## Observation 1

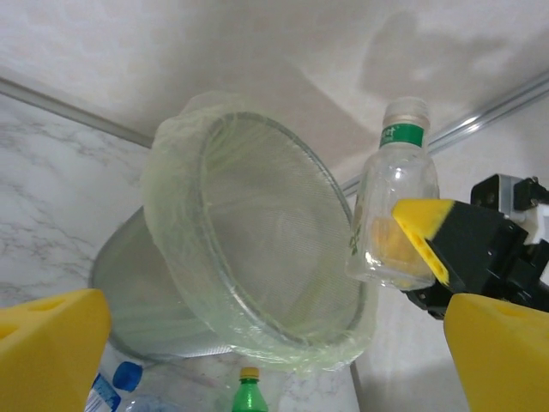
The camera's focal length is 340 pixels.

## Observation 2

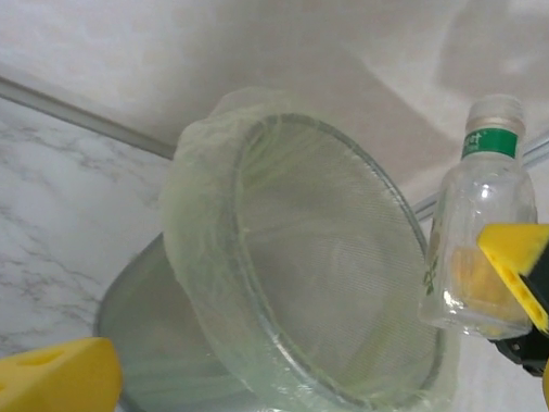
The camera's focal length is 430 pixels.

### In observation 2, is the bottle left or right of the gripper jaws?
Right.

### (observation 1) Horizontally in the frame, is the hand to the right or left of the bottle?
Left.

